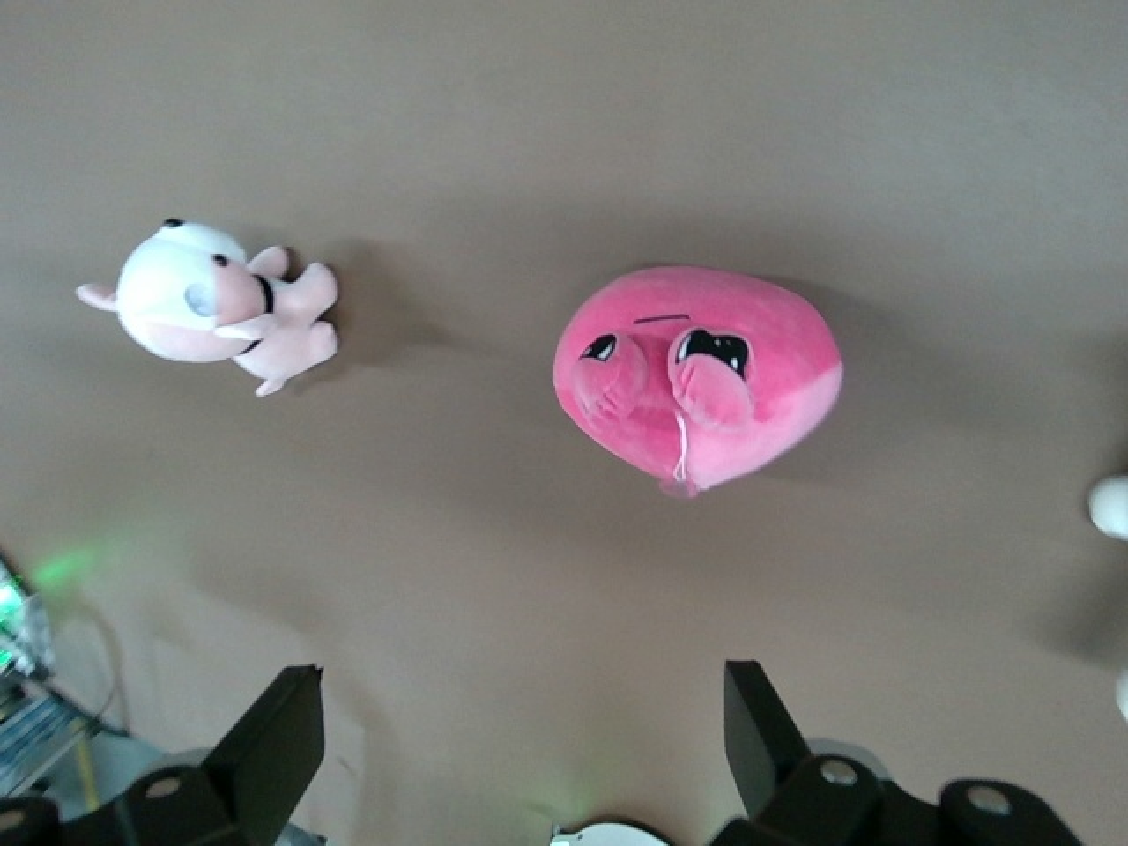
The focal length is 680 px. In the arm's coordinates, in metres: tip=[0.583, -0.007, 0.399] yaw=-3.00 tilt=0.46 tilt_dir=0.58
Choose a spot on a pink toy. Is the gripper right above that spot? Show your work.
Pink toy: pixel (695, 371)
Spot straight below the gripper: (714, 422)
Error right in the picture ~ -0.012 m
Error up in the picture ~ 0.025 m
Picture right, in the arm's axes = (cos(yaw), sin(yaw)) = (cos(-3.00), sin(-3.00)) = (-0.990, -0.141)
Picture up, in the arm's axes = (-sin(yaw), cos(yaw)) = (0.141, -0.990)
Move = error right * picture right + error up * picture up = -0.012 * (-0.990, -0.141) + 0.025 * (0.141, -0.990) = (0.015, -0.023) m
New position = tip + move = (0.583, -0.007) + (0.015, -0.023) = (0.598, -0.030) m
Length of the move = sqrt(0.015**2 + (-0.023)**2) = 0.027 m
Lined up (within 0.02 m)? 0.027 >= 0.02, so no
